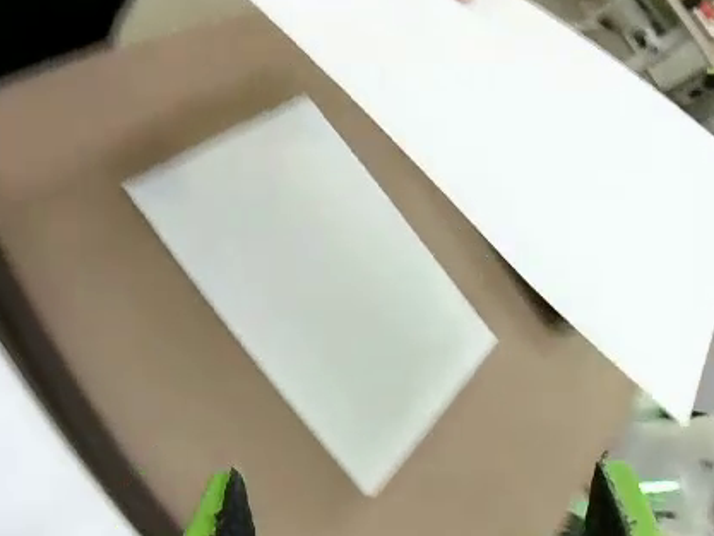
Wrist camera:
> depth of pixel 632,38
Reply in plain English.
The scene depth at pixel 632,38 is 360.0 cm.
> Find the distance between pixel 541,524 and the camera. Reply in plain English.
The estimated depth of pixel 541,524 from the camera is 53.2 cm.
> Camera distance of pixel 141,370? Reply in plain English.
Relative to the camera, pixel 141,370 sits at a depth of 38.8 cm.
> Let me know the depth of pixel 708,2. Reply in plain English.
The distance from the camera to pixel 708,2 is 175.8 cm.
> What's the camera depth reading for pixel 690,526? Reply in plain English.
Pixel 690,526 sits 79.1 cm from the camera.
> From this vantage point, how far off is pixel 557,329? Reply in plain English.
Relative to the camera, pixel 557,329 sits at a depth of 64.4 cm.
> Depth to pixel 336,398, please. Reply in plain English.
The scene depth at pixel 336,398 is 46.3 cm.
